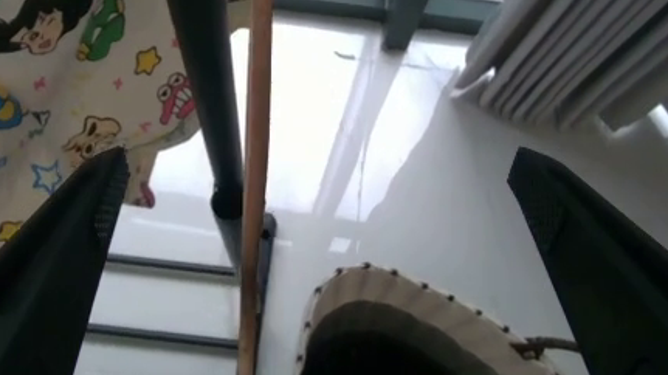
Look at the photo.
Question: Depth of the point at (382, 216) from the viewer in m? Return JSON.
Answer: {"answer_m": 1.24}

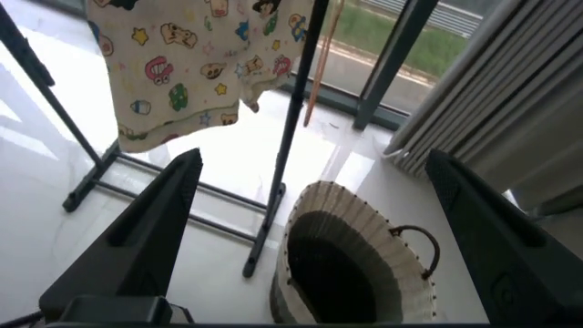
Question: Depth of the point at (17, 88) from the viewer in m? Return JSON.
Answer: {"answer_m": 1.41}

